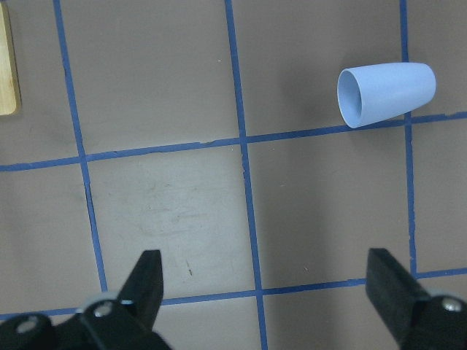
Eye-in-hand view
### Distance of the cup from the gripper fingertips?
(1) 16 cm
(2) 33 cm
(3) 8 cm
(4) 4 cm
(2) 33 cm

